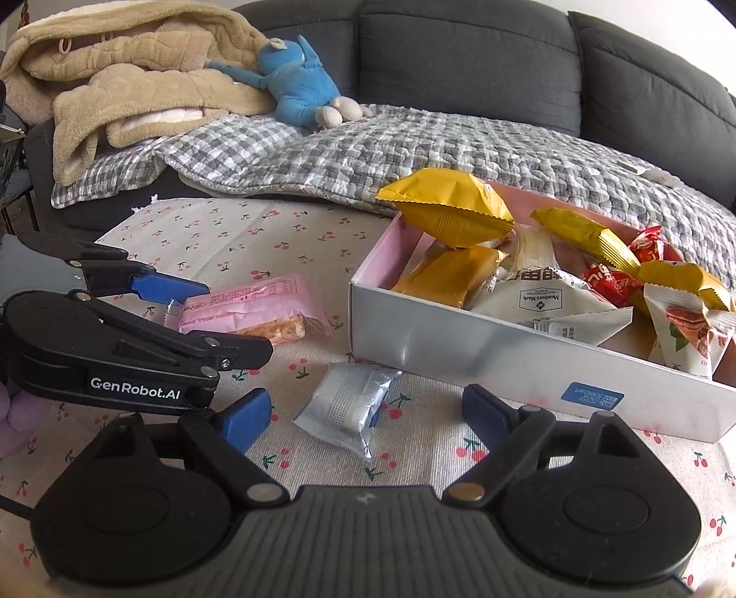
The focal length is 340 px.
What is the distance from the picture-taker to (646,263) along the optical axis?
0.619 ft

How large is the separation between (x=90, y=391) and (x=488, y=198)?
0.208 metres

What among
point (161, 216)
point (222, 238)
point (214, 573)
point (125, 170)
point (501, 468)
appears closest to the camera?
point (214, 573)

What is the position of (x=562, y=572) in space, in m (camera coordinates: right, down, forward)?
(0.029, 0.038, 0.032)

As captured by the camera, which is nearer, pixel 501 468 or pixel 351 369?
pixel 501 468

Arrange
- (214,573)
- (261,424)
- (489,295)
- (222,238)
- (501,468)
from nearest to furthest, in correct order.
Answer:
(214,573)
(501,468)
(261,424)
(489,295)
(222,238)

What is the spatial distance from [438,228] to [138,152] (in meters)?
0.545

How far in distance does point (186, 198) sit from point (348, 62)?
0.602 m

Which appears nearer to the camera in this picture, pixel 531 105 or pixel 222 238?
pixel 222 238

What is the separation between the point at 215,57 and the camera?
0.661 m

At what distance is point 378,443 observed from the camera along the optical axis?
0.467ft

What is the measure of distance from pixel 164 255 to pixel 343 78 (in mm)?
700

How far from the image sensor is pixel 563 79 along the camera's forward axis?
578 millimetres

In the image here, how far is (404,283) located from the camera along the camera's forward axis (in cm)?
18.0

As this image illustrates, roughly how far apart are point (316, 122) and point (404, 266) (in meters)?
0.460

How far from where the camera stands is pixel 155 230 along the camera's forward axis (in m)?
0.315

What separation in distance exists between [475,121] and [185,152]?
54.3cm

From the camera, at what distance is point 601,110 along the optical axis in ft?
1.887

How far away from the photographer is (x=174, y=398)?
0.342ft

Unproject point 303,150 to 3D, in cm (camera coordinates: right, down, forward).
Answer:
(-7.3, -19.6, 37.6)

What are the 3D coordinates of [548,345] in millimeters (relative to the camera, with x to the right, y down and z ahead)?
(77, 14, 129)

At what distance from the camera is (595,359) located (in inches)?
4.82

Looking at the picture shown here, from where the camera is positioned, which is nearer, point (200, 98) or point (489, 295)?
point (489, 295)
